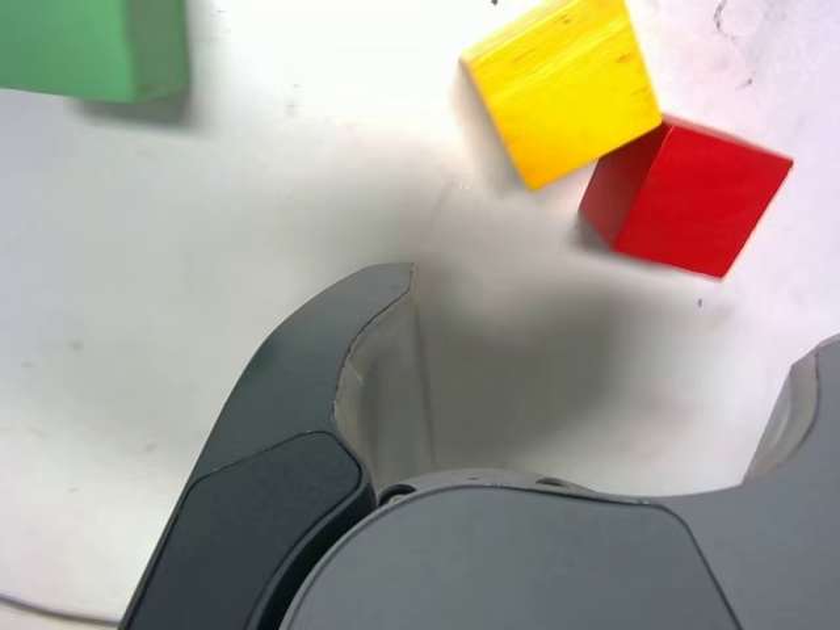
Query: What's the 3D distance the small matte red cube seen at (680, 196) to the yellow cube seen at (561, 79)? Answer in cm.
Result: I get 5.1 cm.
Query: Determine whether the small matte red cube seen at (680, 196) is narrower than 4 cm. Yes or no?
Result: No.
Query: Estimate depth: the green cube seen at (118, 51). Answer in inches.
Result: Roughly 5.2 in from the viewpoint.
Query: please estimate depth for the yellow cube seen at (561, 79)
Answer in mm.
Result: 134 mm or so.
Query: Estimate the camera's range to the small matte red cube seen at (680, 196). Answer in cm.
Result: 15.1 cm.
